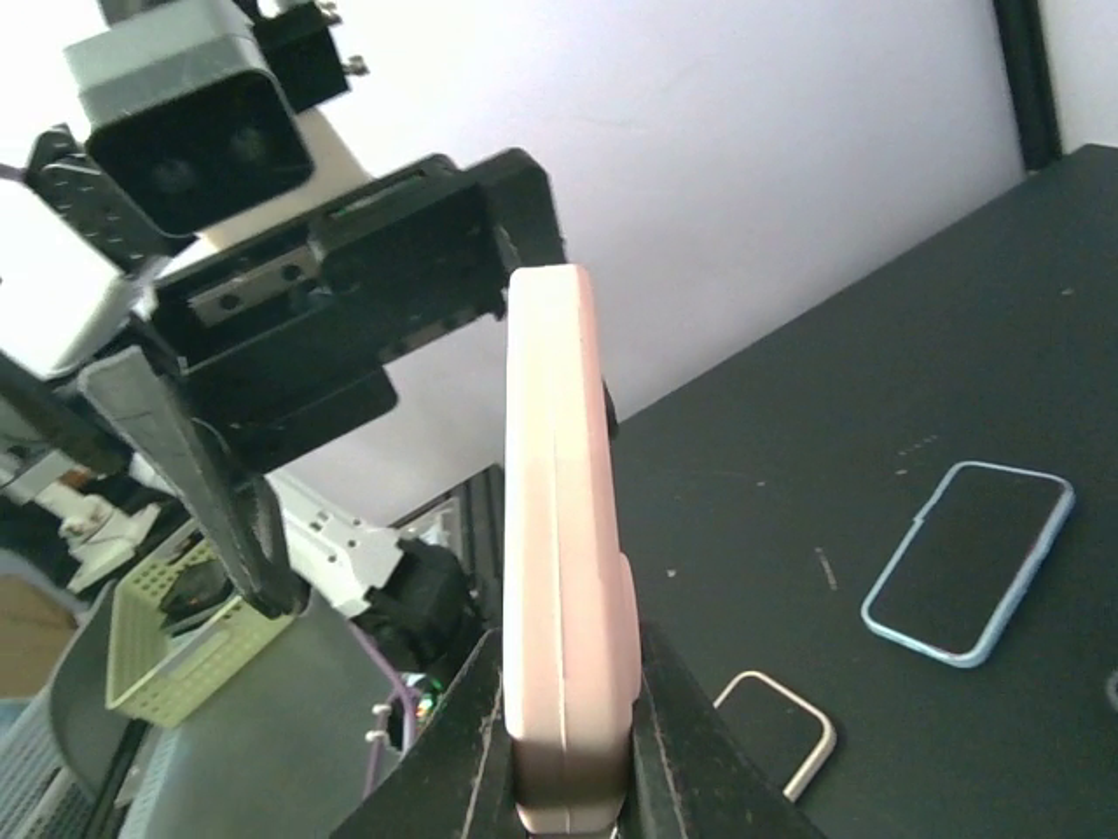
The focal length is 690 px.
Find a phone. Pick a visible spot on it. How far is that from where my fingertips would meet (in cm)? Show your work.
Where the fingertips would meet: at (571, 659), depth ≈ 9.6 cm
Phone: at (956, 577), depth ≈ 43.6 cm
Forward = object depth - fingertip depth = 43.6 - 9.6 = 34.0 cm
Right of the fingertips ≈ 25.7 cm
Down from the fingertips ≈ 6.7 cm
Straight-line distance = √(forward² + right² + down²) = √(34.0² + 25.7² + 6.7²) = 43.1 cm
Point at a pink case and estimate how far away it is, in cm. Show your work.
Pixel: (572, 637)
Opposite edges: (505, 549), (619, 549)
Size in the image = 619 - 505 = 114 px
True size ≈ 1.3 cm
Distance = focal length · true size / size in the image = 690 · 1.3 / 114 = 7.9 cm
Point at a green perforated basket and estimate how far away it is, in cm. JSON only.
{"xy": [161, 677], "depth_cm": 78.1}
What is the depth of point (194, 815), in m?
0.68
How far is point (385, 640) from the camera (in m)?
0.52
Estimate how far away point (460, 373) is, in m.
0.81
